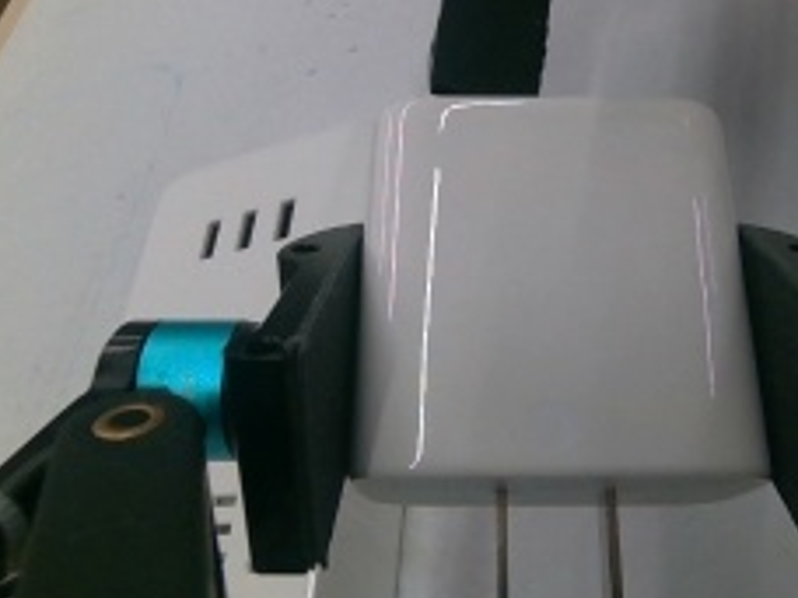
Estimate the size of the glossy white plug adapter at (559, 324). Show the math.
Physical size ≈ 4.7 cm
Edges: (559, 99), (559, 501)
Size in the image = 501 - 99 = 402 px
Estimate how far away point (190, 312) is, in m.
0.213
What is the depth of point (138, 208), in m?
0.308
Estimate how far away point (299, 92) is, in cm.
29.2
